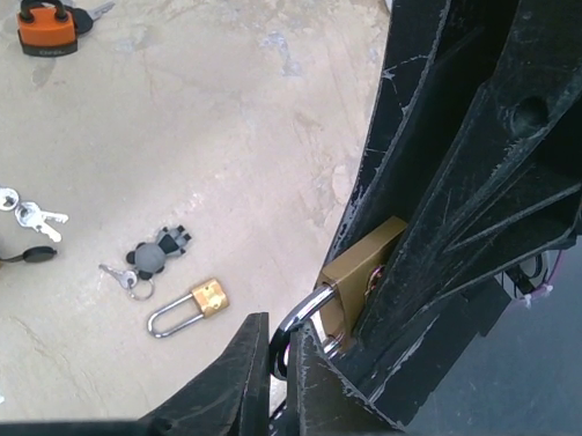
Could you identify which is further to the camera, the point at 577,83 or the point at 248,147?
the point at 248,147

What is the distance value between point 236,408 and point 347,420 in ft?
0.059

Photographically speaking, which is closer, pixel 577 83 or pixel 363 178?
pixel 577 83

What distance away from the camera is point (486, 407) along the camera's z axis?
0.540 m

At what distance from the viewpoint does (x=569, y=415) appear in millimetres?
580

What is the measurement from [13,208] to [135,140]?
4.71 inches

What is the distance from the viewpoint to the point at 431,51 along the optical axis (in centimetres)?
12.9

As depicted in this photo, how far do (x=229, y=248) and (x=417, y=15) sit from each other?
374 mm

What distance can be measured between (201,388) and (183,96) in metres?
0.449

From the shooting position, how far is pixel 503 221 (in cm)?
13.9

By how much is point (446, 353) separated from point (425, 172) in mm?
436

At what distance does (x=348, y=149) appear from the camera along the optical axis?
0.557 m

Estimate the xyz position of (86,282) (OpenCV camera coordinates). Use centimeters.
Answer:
(-17.5, 5.6, 43.1)

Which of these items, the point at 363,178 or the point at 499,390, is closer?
the point at 363,178

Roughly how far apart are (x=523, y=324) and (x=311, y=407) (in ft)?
1.926

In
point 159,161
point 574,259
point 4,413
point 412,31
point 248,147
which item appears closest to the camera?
point 412,31

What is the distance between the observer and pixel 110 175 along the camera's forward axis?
45.9 centimetres

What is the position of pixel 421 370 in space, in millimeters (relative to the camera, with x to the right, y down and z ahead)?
(140, 164, 518)

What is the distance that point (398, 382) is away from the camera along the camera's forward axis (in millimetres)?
506

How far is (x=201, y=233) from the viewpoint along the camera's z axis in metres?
0.476

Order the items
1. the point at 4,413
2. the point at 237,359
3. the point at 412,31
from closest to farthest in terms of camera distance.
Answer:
1. the point at 237,359
2. the point at 412,31
3. the point at 4,413

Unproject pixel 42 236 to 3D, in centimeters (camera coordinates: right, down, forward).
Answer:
(-21.0, 1.6, 42.7)

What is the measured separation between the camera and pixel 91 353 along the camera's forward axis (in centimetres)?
42.0
